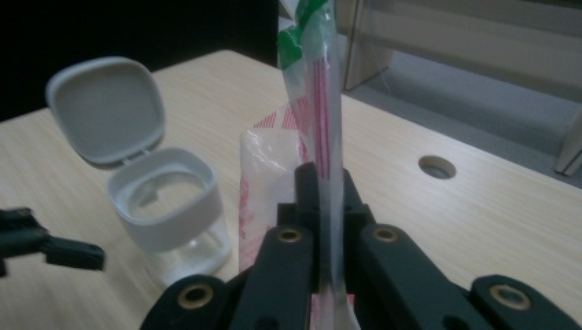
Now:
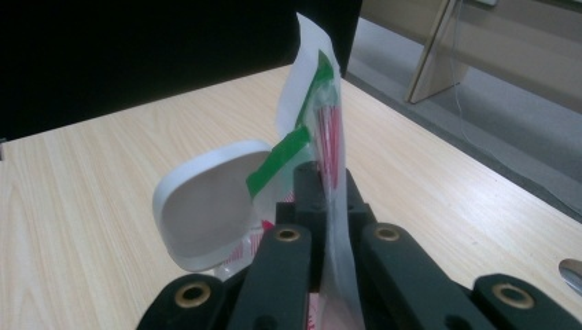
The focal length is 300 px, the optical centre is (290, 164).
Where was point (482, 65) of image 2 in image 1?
[398, 46]
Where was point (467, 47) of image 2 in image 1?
[383, 32]
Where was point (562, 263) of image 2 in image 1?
[421, 159]
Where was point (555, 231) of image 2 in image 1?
[419, 141]
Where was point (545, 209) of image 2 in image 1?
[414, 128]
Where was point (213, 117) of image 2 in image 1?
hidden
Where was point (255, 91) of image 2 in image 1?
[175, 78]
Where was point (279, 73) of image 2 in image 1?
[197, 62]
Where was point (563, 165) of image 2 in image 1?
[481, 123]
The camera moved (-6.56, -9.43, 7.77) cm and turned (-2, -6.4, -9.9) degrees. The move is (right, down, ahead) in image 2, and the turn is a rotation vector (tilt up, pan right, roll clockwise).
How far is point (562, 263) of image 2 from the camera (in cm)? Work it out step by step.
In image 1: (421, 159)
Lens distortion: small
Without the rotation = (421, 159) rotated by (2, 6.4, 9.9) degrees = (463, 175)
Parallax in x = 463 - 562 = -99 px
Pixels from centre = 463 - 290 = 173 px
Depth = (focal length × move right - pixels from centre × move ahead) / parallax = (300 × (-6.56) - 173 × 7.77) / (-99) = (-1968 - 1344.21) / (-99) = -3312.21 / (-99) = 33.5 cm
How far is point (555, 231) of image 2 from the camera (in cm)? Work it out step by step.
In image 1: (419, 141)
Lens distortion: small
Without the rotation = (419, 141) rotated by (2, 6.4, 9.9) degrees = (464, 156)
Parallax in x = 464 - 555 = -91 px
Pixels from centre = 464 - 290 = 174 px
Depth = (focal length × move right - pixels from centre × move ahead) / parallax = (300 × (-6.56) - 174 × 7.77) / (-91) = (-1968 - 1351.98) / (-91) = -3319.98 / (-91) = 36.5 cm
